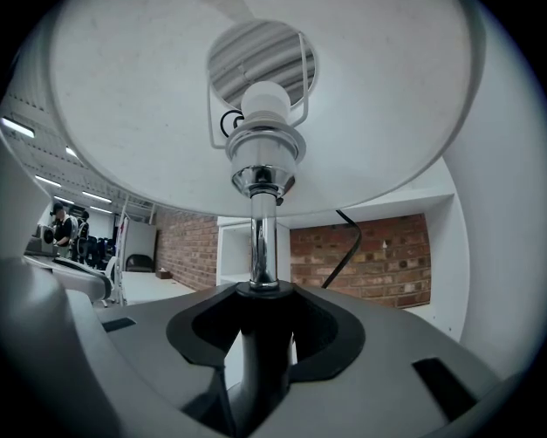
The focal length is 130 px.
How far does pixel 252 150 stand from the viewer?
0.273ft

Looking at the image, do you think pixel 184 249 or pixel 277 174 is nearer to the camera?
pixel 277 174

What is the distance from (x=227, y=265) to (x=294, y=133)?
0.655m

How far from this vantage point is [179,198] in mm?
118

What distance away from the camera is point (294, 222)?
580 mm

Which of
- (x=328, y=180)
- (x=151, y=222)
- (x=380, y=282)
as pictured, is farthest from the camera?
(x=151, y=222)

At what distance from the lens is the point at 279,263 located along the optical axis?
0.549 meters

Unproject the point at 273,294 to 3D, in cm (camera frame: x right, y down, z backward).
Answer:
(0.0, 4.8, -7.7)

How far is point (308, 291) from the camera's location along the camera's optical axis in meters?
0.084

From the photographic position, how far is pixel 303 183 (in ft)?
0.444

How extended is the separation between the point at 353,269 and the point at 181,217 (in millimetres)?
1872

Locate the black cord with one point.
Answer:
[349, 254]

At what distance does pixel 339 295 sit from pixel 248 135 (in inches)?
5.08

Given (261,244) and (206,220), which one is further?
(206,220)

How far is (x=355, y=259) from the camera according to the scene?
581mm

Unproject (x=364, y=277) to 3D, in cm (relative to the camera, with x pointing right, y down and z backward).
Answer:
(44.2, 28.8, -54.0)

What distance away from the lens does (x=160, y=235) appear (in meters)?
1.804

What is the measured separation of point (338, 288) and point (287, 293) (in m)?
0.671
